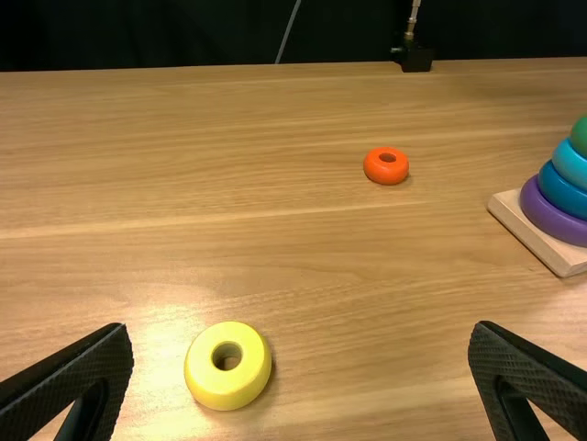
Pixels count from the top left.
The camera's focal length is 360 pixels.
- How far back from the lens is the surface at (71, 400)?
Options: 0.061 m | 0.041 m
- 0.061 m
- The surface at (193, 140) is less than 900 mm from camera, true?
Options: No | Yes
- Yes
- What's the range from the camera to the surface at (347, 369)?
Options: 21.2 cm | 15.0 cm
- 21.2 cm
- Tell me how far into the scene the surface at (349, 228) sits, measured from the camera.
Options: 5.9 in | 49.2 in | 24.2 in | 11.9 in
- 11.9 in
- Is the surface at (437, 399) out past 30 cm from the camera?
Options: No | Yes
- No
